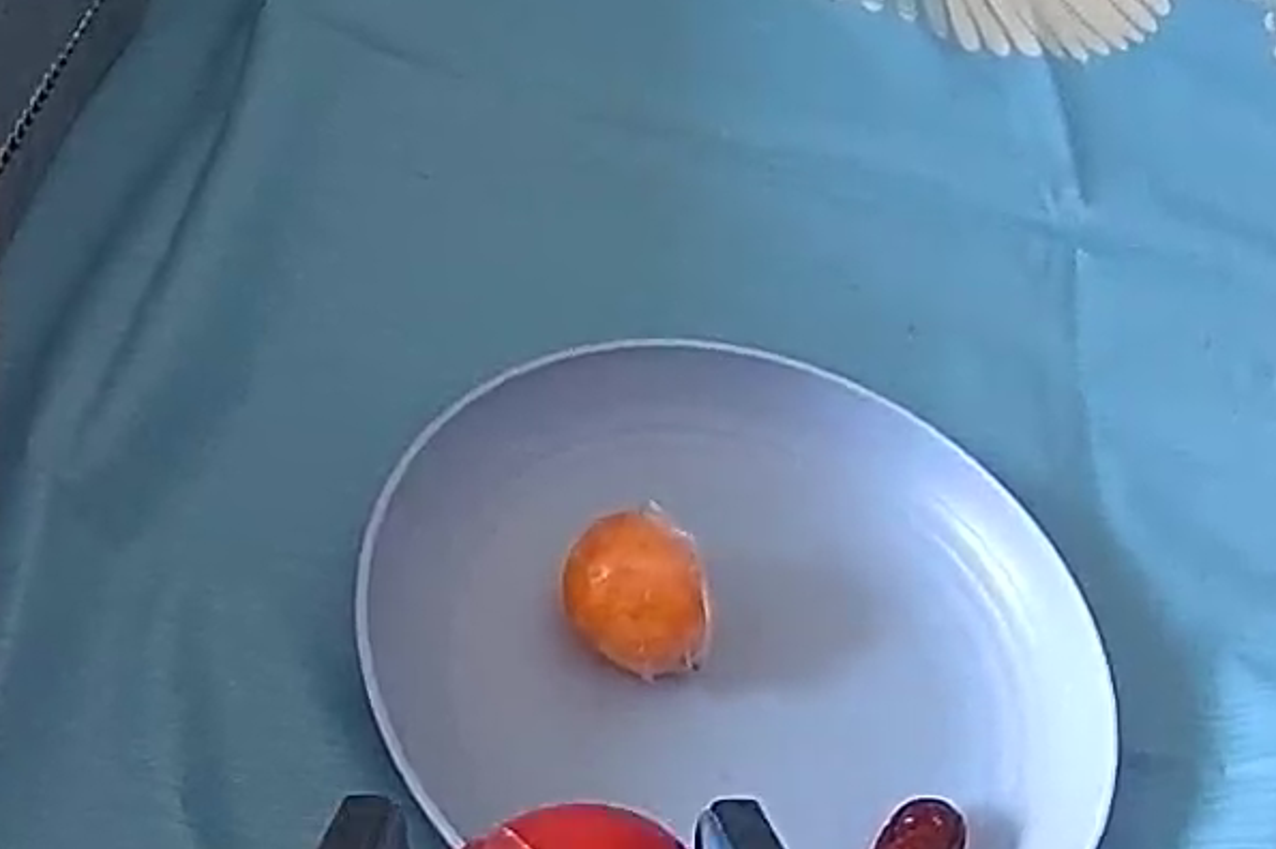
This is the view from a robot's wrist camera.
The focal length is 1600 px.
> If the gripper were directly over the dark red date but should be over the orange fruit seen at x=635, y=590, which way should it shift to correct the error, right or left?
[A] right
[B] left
B
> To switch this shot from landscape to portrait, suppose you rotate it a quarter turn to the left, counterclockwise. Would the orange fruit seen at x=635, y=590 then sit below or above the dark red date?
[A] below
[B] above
A
